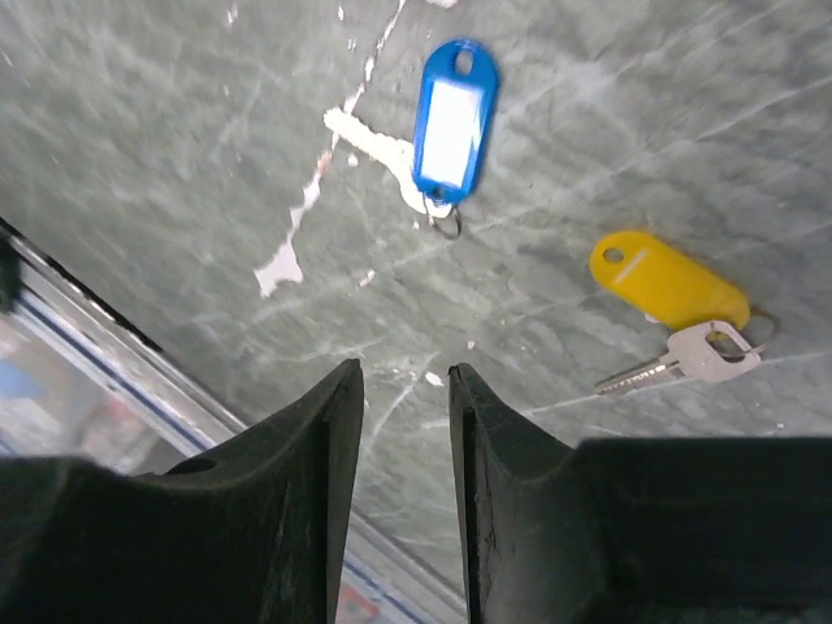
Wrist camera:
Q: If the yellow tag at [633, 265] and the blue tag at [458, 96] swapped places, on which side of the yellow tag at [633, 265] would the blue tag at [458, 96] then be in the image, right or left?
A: right
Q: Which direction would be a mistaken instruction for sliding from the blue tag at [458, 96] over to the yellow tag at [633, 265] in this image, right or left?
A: left
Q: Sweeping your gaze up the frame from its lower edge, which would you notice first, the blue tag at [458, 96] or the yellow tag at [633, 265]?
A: the yellow tag
